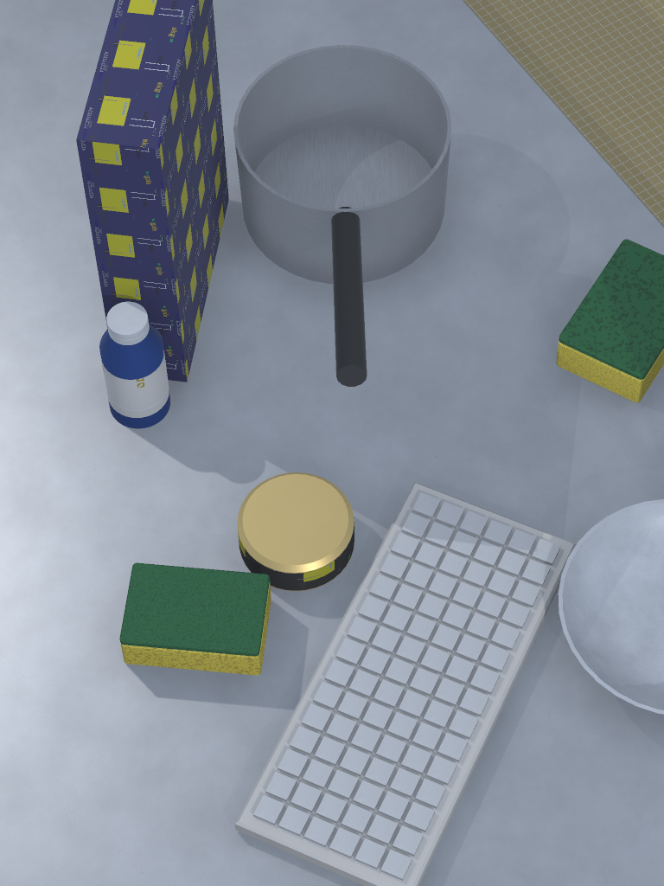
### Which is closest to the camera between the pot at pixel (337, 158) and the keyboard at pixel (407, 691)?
keyboard

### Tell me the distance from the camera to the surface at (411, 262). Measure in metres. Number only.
1.81

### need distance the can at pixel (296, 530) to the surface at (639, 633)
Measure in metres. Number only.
0.26

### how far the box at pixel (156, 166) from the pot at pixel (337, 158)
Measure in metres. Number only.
0.36

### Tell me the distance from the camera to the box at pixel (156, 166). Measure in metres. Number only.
1.54

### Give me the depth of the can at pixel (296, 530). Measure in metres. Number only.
1.64

